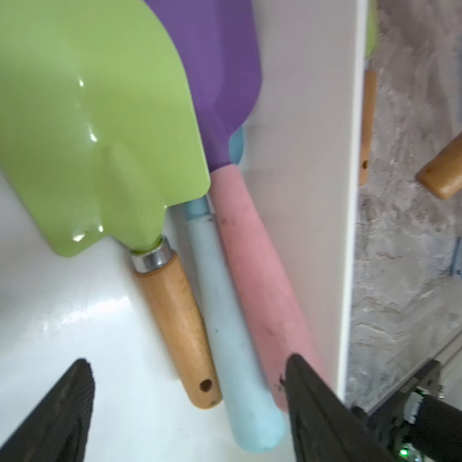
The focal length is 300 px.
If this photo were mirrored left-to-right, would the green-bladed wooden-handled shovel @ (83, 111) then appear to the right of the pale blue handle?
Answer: yes
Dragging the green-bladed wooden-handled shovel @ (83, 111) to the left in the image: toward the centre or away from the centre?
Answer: away from the centre
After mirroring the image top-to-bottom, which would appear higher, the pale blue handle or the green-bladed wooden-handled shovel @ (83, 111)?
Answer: the pale blue handle
